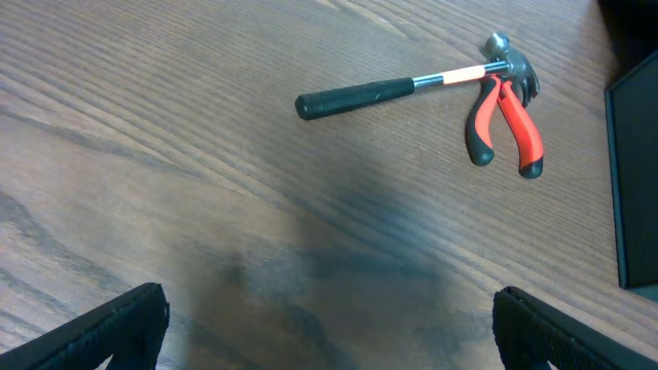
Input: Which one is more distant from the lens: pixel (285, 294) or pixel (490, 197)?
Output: pixel (490, 197)
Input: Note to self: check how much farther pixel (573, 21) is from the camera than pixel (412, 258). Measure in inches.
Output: 5.3 inches
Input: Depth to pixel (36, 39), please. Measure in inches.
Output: 8.4 inches
